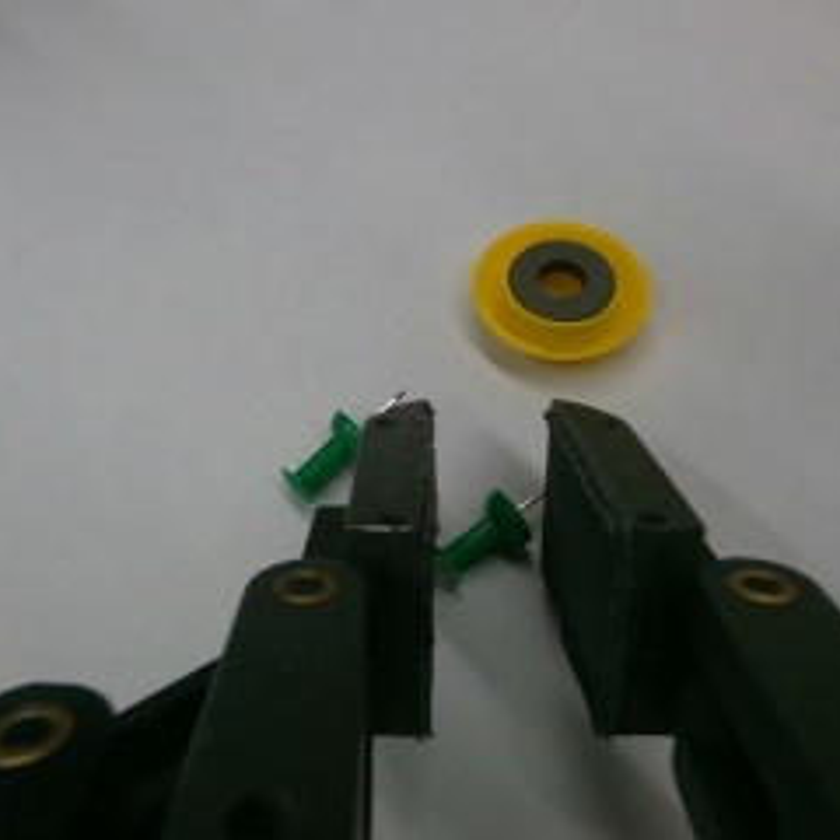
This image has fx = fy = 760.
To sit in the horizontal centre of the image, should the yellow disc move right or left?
left

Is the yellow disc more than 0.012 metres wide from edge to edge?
Yes

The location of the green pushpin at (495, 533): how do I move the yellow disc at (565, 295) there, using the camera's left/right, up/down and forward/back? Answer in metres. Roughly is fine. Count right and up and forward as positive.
[-0.01, -0.04, -0.02]

